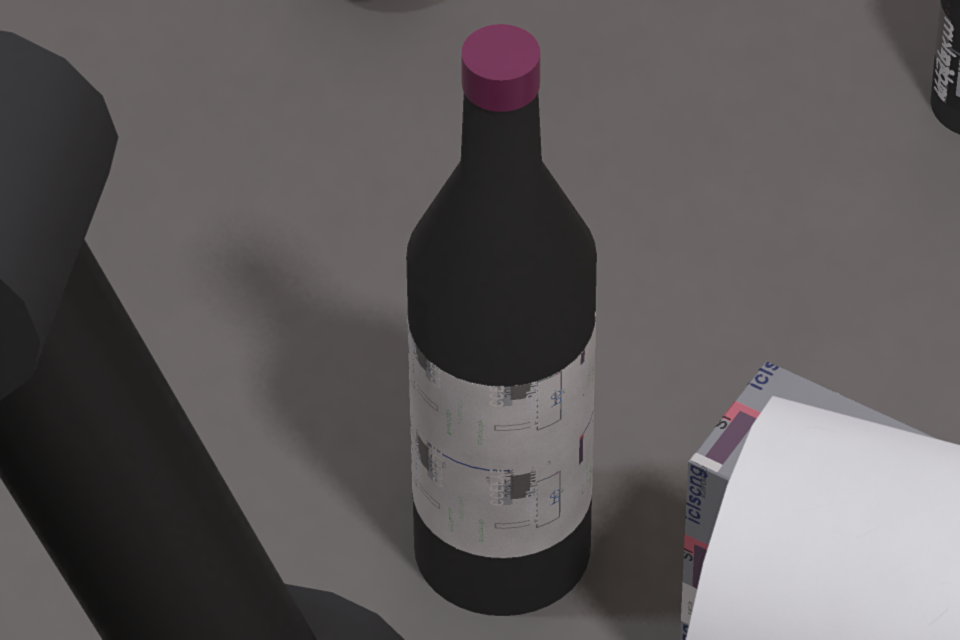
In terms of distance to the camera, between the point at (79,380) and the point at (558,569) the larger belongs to the point at (558,569).
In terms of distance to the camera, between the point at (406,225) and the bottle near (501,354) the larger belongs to the point at (406,225).
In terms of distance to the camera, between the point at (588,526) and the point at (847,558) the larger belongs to the point at (588,526).
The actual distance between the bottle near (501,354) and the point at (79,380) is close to 33 centimetres.
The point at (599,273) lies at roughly 203 centimetres from the camera.
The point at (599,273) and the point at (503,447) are 23 centimetres apart.
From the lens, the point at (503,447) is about 182 centimetres away.
